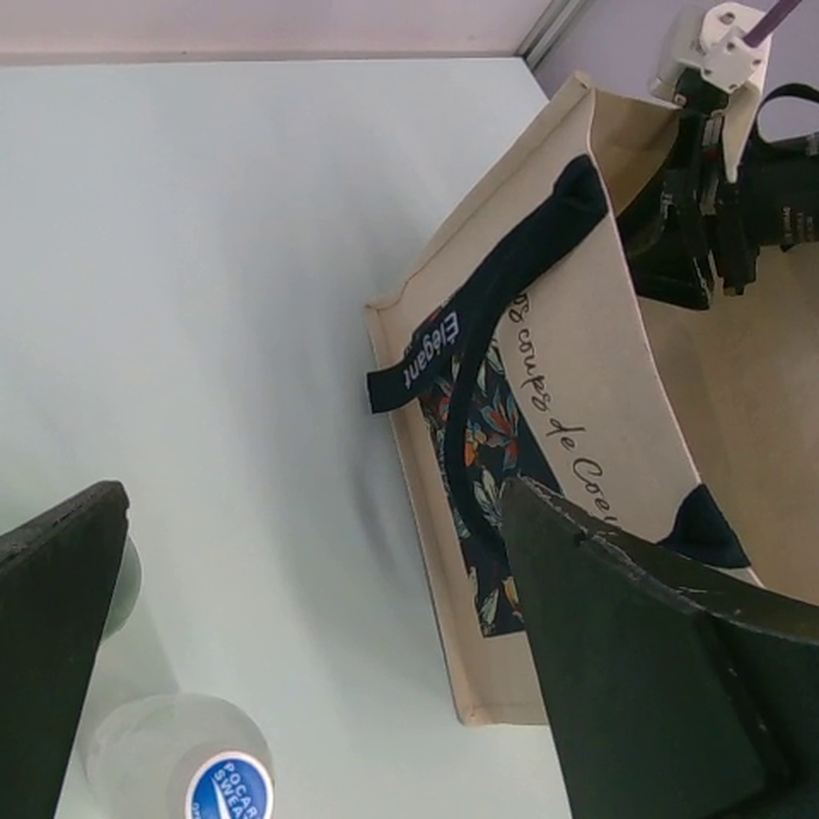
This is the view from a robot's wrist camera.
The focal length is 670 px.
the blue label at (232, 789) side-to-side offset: 2.6 cm left
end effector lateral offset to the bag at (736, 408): 27.9 cm right
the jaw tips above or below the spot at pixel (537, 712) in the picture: above
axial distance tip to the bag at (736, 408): 19.9 cm
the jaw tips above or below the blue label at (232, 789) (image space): above
